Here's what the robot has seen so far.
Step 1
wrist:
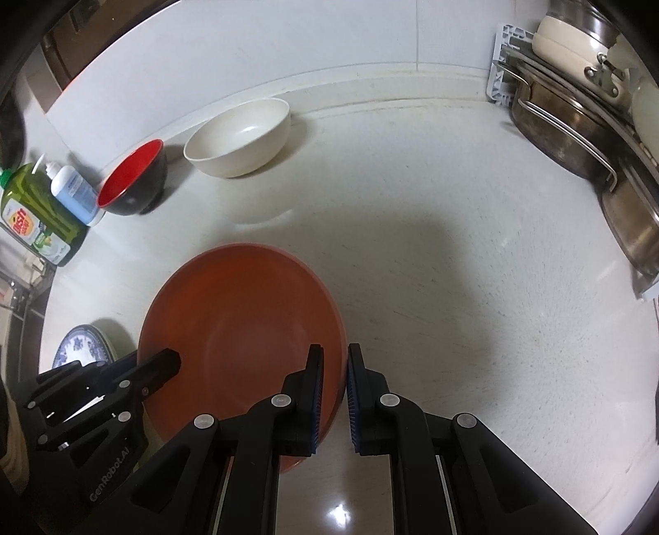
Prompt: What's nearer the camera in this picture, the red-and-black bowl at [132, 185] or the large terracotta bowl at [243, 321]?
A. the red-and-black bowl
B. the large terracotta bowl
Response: B

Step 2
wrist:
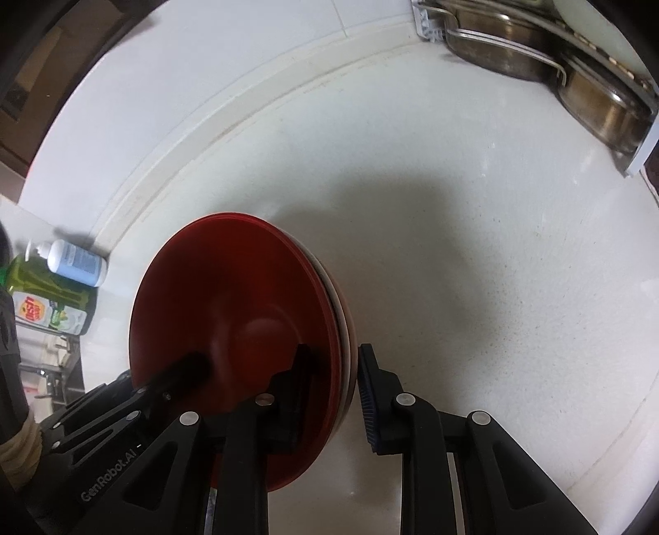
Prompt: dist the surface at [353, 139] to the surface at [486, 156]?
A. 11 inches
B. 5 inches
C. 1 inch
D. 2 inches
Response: B

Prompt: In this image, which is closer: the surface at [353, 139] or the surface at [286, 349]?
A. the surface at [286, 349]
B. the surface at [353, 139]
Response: A

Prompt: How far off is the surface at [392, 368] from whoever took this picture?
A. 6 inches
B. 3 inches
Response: A

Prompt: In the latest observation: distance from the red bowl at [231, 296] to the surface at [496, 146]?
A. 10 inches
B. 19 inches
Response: A

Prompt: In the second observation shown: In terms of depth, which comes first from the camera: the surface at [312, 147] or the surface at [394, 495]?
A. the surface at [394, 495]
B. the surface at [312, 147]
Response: A

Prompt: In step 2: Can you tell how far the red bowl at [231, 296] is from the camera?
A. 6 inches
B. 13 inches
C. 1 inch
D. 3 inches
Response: A

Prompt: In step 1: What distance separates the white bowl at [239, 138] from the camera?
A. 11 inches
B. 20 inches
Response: A

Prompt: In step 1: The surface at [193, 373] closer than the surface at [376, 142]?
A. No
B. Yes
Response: B

